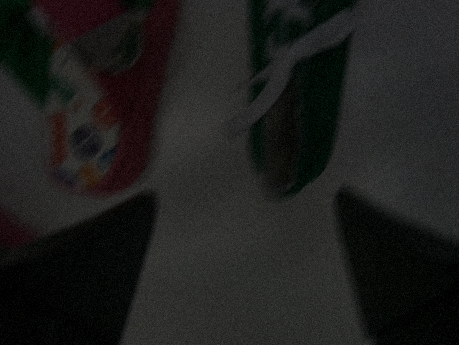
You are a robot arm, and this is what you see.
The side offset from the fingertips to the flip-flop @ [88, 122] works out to 131 mm to the left.
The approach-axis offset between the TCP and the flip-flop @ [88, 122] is 104 mm.
